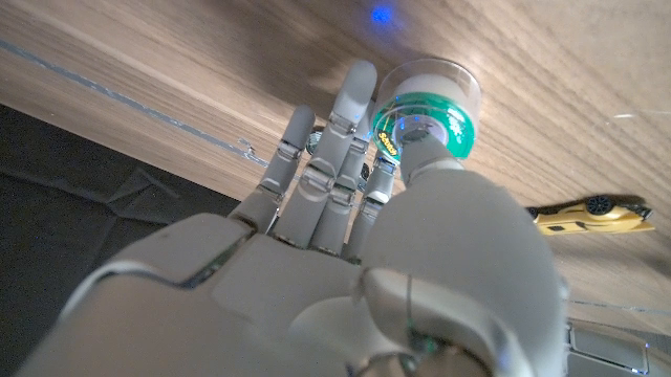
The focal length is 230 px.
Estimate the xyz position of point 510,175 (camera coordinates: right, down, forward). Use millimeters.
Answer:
(126, -15, 173)

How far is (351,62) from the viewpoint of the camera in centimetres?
12.7

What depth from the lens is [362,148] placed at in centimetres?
13.2

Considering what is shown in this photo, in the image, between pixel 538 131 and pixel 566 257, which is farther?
pixel 566 257

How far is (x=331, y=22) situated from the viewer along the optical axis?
111 millimetres

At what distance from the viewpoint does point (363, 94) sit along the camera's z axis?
0.360 ft

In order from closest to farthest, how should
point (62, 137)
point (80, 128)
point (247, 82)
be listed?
1. point (247, 82)
2. point (80, 128)
3. point (62, 137)

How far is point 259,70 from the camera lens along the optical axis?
153 millimetres

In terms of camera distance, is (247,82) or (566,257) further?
(566,257)

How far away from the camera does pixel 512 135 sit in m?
0.139

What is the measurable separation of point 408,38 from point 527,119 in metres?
0.079

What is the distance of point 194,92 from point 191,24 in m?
0.071

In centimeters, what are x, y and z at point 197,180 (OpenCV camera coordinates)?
(-28.2, -3.0, 46.3)

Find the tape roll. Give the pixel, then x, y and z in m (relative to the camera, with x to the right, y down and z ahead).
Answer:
[430,109], at (0.041, -0.036, 0.104)

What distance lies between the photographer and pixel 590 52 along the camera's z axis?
0.092 meters

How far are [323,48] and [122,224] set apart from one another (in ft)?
1.780

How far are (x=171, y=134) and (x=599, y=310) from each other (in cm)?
77.8

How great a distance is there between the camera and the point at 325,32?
11.7 cm
